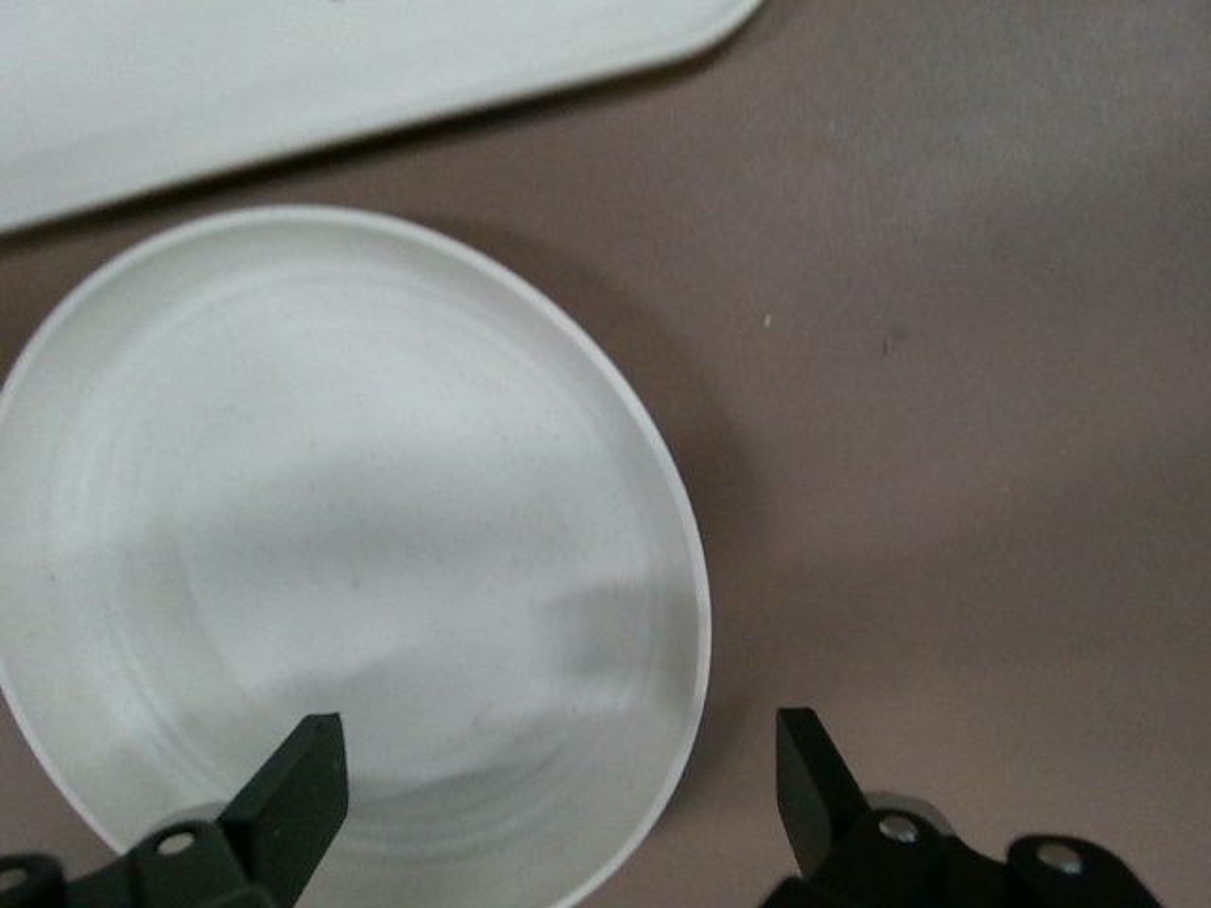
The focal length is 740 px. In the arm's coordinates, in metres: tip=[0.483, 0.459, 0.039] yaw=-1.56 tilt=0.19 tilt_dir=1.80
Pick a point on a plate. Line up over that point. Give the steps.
Plate: at (322, 468)
Spot straight below the gripper: (591, 659)
Error right in the image ≈ -0.074 m
Error up in the image ≈ 0.052 m
Image right, in the arm's axes = (cos(yaw), sin(yaw)) = (cos(-1.56), sin(-1.56)) = (0.011, -1.000)
Image up, in the arm's axes = (-sin(yaw), cos(yaw)) = (1.000, 0.011)
Move = error right · image right + error up · image up = -0.074 · (0.011, -1.000) + 0.052 · (1.000, 0.011) = (0.051, 0.075) m
Goal = tip + move = (0.483, 0.459) + (0.051, 0.075) = (0.534, 0.534) m
Distance to move = √(0.051² + 0.075²) = 0.091 m
Already lined up (within 0.02 m)? 0.091 ≥ 0.02, so no
